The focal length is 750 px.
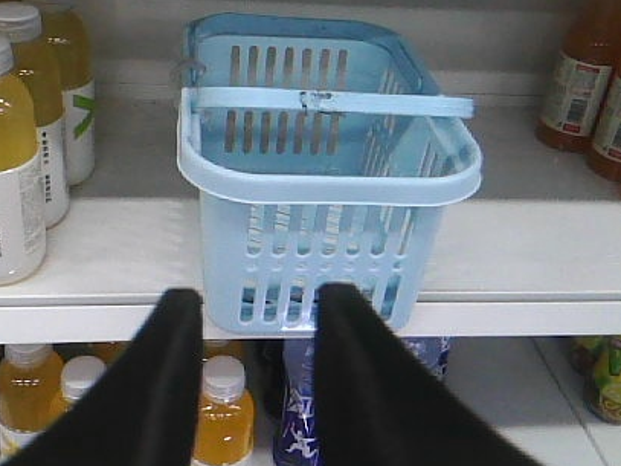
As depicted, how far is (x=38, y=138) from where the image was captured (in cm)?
56.6

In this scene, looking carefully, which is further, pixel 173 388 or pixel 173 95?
pixel 173 95

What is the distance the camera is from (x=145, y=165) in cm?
72.5

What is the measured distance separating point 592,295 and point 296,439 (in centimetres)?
32.0

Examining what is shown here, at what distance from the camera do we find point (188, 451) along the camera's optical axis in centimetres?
12.8

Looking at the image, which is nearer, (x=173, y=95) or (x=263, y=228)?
(x=263, y=228)

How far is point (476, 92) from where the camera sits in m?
0.902

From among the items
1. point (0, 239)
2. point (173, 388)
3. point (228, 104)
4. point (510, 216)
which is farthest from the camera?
point (510, 216)

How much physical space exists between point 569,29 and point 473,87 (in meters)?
0.131

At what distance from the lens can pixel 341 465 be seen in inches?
4.25

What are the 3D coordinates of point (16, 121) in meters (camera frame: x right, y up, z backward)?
(-0.201, 0.075, -0.500)

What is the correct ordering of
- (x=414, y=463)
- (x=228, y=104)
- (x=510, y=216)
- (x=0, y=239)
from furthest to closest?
1. (x=510, y=216)
2. (x=0, y=239)
3. (x=228, y=104)
4. (x=414, y=463)

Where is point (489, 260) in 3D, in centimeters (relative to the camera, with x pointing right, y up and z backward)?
(15.2, -2.3, -66.7)

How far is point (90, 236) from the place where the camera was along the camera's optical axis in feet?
2.056

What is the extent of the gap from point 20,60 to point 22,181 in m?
0.089

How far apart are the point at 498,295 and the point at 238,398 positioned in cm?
23.9

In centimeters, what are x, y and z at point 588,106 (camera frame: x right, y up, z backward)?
(29.1, 13.4, -80.6)

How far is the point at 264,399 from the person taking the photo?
858mm

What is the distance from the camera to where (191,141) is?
1.580ft

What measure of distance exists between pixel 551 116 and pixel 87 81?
0.500 metres

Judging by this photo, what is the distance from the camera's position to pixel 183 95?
1.705ft

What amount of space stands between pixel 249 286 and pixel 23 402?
0.287m
